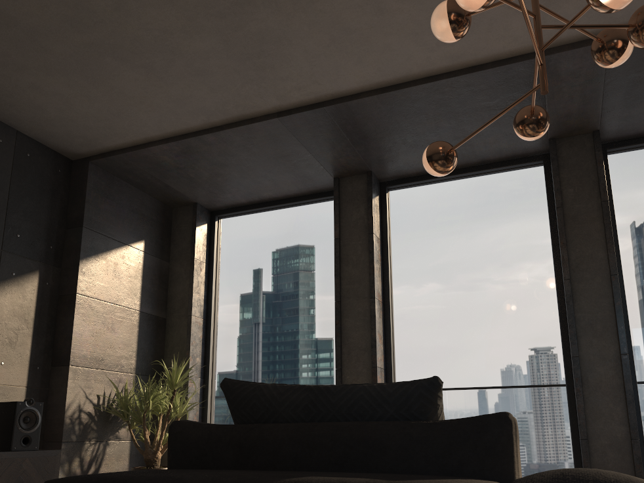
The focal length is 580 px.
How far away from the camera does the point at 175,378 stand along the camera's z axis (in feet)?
16.1

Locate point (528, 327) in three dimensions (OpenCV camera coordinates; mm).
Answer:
(1718, 710, 4751)

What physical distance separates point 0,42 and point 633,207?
4.74m

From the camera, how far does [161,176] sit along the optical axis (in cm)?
553

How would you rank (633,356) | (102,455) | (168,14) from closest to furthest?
(168,14)
(633,356)
(102,455)

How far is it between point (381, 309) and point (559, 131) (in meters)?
2.07

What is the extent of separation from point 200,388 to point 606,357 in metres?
3.69

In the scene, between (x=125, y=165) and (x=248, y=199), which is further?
(x=248, y=199)

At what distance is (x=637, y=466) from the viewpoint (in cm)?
390

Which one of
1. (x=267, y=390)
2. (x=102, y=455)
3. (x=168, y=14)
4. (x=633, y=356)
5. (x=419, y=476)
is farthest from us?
(x=102, y=455)

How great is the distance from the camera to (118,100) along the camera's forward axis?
14.5 feet

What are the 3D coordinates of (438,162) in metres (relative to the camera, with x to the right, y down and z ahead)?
(0.62, -0.42, 3.14)

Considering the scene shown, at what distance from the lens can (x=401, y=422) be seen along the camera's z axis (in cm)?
111

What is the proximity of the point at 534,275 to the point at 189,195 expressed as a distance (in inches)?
134

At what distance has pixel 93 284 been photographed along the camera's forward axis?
16.5ft

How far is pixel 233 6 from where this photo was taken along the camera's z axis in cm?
349

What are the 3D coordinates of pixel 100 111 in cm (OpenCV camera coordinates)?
(-169, -98, 455)

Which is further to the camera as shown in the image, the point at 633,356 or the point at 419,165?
the point at 419,165

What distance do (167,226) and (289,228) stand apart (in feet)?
4.29

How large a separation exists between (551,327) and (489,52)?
7.28 feet

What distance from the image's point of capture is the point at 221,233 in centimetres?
625

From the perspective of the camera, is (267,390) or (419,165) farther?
(419,165)

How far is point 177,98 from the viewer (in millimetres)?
4387
